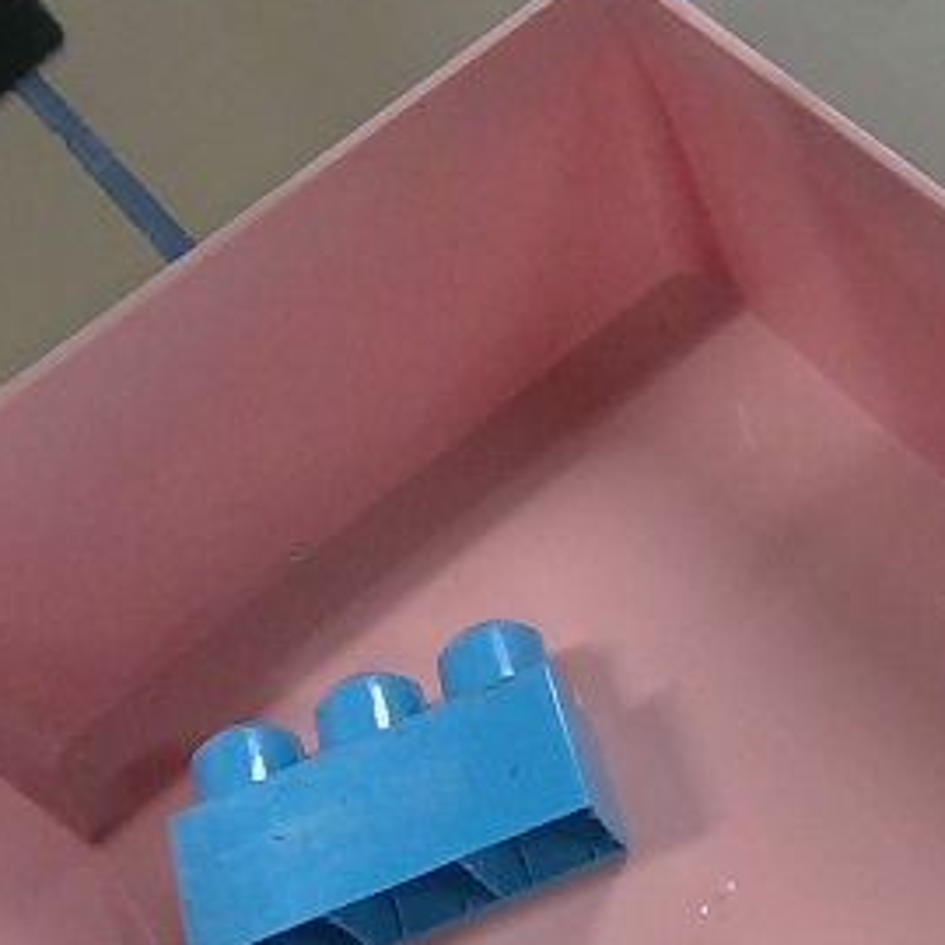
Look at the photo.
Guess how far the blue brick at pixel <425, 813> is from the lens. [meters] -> 0.358 m
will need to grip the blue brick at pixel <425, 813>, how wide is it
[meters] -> 0.058 m
